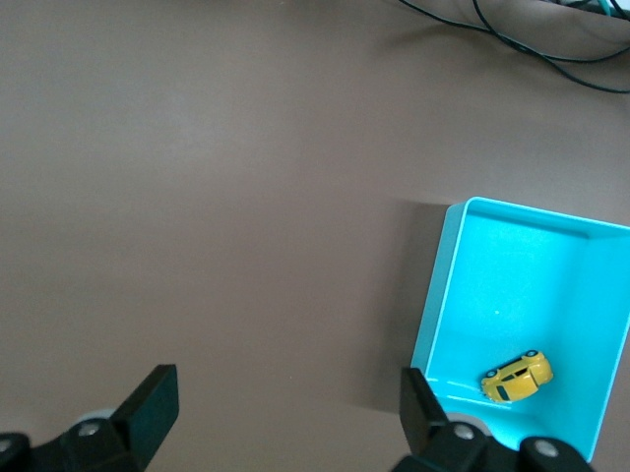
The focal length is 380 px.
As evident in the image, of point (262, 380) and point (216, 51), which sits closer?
point (216, 51)

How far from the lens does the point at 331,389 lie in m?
0.606

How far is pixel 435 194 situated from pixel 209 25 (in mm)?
425

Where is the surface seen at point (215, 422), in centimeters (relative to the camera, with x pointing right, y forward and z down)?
(-16.7, 61.6, 30.1)

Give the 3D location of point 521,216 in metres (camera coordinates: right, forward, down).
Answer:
(0.289, 0.538, -0.030)

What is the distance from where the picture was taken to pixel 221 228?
1.935ft

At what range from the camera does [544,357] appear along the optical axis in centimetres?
57.4

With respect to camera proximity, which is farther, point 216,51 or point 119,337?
point 119,337

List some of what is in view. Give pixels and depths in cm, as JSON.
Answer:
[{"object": "bin", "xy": [439, 295], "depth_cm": 51.3}, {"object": "car", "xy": [516, 378], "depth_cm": 56.1}]

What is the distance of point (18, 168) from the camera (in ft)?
1.936

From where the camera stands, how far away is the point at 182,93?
1.885 feet

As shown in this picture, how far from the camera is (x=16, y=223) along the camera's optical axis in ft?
1.960

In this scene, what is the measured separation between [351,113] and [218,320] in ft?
1.249

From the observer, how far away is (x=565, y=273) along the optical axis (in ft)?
1.906

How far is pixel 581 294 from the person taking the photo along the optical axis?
568 millimetres

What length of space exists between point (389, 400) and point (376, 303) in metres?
0.161

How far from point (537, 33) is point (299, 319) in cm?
55.6
